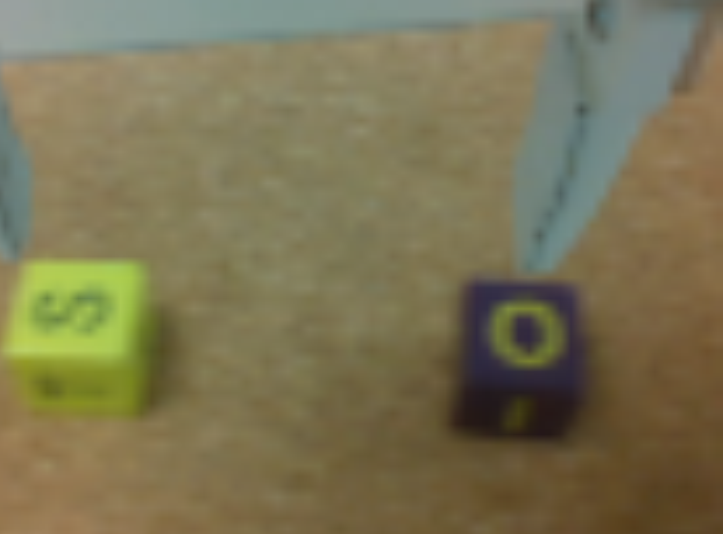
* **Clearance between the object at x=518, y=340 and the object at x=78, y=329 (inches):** 3.6
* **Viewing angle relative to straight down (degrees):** 33
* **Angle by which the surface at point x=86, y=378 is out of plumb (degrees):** 2
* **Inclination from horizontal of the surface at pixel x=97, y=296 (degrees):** 4
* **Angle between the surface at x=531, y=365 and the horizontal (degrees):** 1
